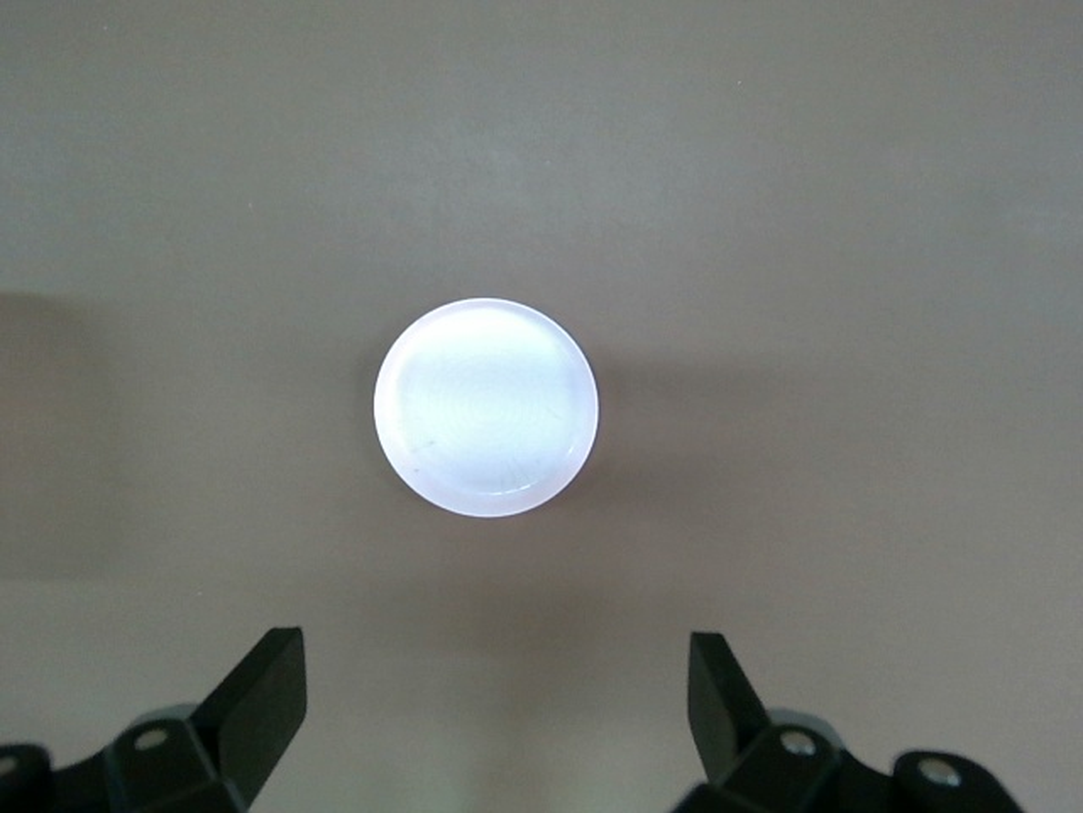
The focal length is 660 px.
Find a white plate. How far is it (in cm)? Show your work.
Pixel: (486, 393)
Endpoints: (374, 407), (598, 407)
Span in pixels = 598 − 374 = 224 px
Physical span ≈ 18.6 cm
Depth = focal length × physical span / span in pixels = 660 × 18.6 / 224 = 54.8 cm
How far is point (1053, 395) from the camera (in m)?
0.557
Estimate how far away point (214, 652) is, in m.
0.605
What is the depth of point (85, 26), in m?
0.499
